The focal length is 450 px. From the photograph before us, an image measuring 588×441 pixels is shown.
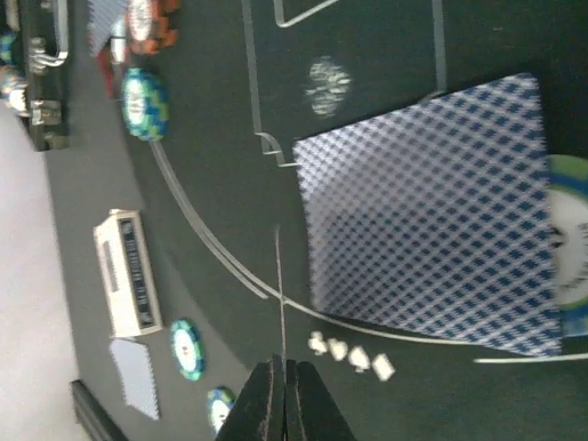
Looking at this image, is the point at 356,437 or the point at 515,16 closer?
the point at 515,16

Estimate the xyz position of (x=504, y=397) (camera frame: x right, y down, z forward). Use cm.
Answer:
(5.3, 4.5, 11.4)

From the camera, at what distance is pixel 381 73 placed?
0.431 ft

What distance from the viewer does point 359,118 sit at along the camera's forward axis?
140 mm

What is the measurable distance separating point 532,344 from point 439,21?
3.22 inches

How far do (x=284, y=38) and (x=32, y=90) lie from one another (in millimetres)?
389

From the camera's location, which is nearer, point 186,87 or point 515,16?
point 515,16

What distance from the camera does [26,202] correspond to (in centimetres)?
67.6

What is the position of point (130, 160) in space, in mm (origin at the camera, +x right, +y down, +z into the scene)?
(-118, -43, 319)

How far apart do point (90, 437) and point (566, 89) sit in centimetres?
70.1

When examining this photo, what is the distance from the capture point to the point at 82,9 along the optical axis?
1.212 feet

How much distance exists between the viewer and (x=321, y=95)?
15.2 centimetres

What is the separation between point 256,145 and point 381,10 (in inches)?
3.04

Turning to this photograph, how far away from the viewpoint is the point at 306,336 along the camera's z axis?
177mm

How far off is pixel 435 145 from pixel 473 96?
0.015 m

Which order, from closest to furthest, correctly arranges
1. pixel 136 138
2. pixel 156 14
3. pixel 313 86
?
pixel 313 86 → pixel 156 14 → pixel 136 138

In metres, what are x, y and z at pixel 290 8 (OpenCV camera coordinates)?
(-0.001, -0.075, 0.159)

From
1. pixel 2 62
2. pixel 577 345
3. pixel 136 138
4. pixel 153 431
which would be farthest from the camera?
pixel 2 62

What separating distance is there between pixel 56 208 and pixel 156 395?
0.360m

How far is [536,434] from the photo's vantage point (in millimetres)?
109

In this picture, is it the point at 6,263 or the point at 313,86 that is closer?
the point at 313,86

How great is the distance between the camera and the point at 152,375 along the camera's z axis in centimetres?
35.1

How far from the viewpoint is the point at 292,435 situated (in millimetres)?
62
